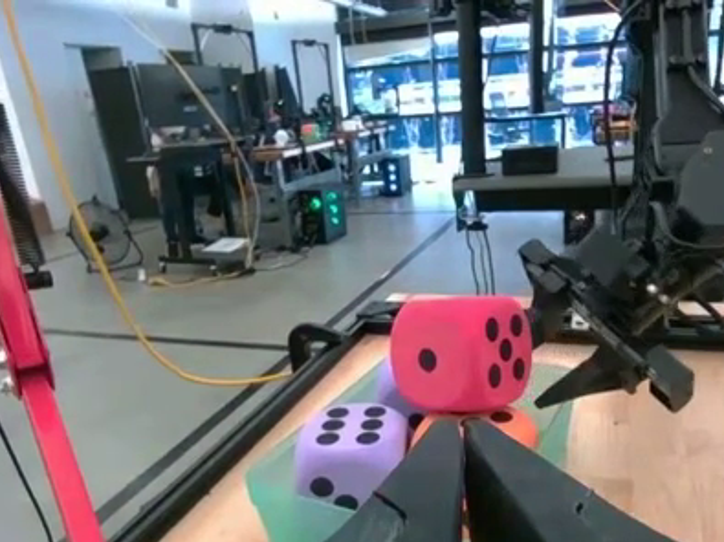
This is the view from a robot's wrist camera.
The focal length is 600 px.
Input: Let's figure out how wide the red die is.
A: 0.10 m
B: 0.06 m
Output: A
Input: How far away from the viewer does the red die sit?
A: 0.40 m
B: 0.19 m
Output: A
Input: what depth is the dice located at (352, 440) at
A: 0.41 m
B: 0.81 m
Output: A
